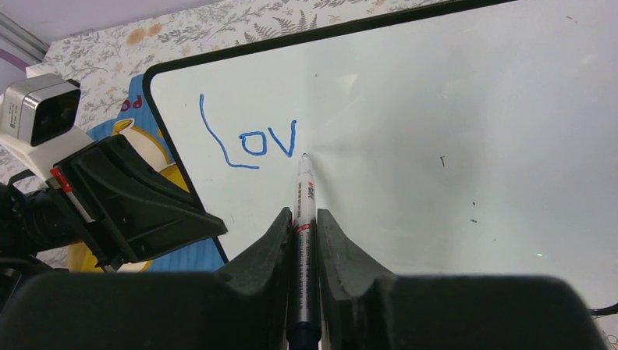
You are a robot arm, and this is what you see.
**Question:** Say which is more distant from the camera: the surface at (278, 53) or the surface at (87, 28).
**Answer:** The surface at (87, 28).

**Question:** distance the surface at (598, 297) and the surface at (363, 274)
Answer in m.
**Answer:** 0.232 m.

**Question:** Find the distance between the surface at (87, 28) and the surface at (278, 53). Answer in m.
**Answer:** 0.662 m.

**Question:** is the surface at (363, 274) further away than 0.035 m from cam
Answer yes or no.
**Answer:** Yes.

